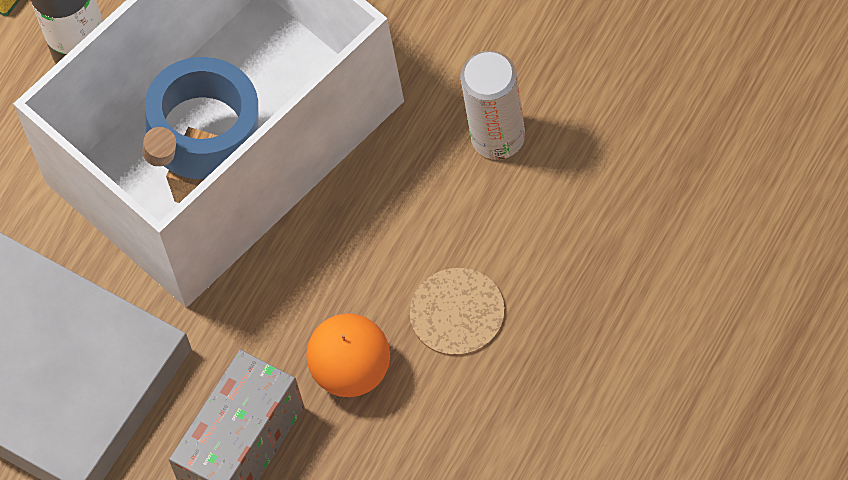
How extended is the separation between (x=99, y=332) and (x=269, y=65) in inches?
13.29

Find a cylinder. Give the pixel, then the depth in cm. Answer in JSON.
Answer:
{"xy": [159, 146], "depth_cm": 355.8}

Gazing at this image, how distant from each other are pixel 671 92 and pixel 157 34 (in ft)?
1.65

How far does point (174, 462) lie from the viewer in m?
3.50

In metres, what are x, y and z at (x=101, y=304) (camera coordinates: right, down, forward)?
(-0.307, 0.061, 3.609)

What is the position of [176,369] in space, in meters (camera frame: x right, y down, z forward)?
(-0.236, 0.123, 3.611)

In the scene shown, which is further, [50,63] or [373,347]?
[50,63]

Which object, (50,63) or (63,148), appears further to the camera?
(50,63)

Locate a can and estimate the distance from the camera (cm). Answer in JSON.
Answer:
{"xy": [493, 104], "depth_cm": 357.1}

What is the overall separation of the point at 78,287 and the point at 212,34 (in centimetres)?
31.1

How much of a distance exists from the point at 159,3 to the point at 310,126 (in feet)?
0.64

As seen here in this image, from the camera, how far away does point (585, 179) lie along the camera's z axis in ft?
12.02

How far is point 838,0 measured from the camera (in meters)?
3.72

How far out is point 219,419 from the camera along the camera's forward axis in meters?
3.51

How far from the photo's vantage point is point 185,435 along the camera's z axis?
11.505 feet

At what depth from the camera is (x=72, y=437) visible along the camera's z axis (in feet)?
11.65

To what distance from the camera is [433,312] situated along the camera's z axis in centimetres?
361.3

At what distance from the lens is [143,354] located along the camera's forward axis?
3.58 m
